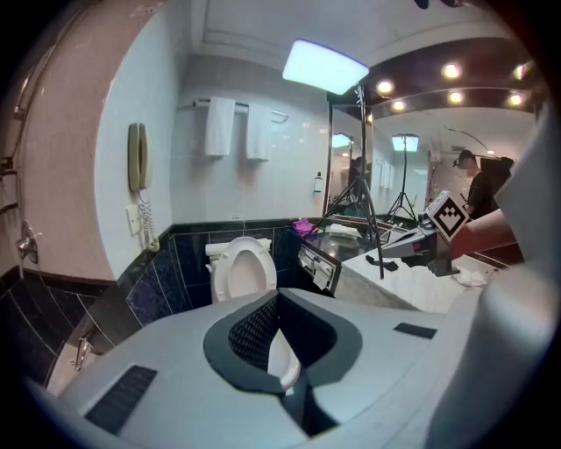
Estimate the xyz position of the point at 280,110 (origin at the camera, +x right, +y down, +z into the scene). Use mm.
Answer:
(24, -801, 780)

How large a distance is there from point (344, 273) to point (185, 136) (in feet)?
3.729

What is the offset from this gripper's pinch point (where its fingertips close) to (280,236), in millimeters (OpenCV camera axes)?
(11, 49, 923)

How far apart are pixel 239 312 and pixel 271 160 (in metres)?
0.921

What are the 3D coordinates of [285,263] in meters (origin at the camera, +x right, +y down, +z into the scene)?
(0.067, 0.351, 1.125)

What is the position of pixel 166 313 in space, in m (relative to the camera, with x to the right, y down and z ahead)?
(-0.505, 0.413, 0.429)

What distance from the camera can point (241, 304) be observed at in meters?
0.081

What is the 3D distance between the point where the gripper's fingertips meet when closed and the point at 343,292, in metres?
0.649

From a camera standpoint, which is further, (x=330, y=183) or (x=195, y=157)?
(x=330, y=183)

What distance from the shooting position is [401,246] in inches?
20.08

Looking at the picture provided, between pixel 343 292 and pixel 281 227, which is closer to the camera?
pixel 343 292

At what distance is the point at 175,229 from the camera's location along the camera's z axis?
704 millimetres

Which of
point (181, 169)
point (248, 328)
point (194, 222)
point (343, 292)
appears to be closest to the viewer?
point (248, 328)

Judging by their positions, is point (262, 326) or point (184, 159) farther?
point (184, 159)

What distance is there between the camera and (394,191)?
3.911 ft

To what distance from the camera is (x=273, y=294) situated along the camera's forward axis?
0.319ft

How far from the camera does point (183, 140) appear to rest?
0.599 meters

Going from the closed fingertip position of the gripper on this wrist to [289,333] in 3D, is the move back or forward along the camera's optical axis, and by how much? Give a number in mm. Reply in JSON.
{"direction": "back", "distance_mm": 22}

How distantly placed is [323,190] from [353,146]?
61.2 cm

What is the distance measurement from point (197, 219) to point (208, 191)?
0.186 metres

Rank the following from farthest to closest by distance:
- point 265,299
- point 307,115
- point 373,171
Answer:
point 373,171, point 307,115, point 265,299

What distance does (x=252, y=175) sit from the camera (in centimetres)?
82.6

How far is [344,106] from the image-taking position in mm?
889

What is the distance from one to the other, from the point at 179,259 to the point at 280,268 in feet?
2.597

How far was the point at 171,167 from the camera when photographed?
61.2cm

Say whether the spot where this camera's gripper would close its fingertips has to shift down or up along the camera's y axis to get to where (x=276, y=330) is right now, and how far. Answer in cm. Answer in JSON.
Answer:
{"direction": "down", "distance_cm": 4.0}

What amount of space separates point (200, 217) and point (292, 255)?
2.337ft
